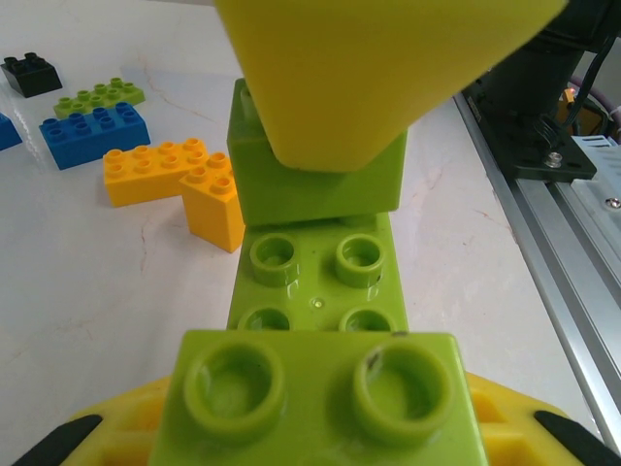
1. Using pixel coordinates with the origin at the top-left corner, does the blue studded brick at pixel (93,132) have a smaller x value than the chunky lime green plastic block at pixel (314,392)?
yes
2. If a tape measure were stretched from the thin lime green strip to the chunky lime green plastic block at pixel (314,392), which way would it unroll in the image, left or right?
right
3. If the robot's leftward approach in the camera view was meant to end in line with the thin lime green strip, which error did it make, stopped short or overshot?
stopped short
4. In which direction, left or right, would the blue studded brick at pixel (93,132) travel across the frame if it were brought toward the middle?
right
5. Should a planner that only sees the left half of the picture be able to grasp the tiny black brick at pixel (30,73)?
yes
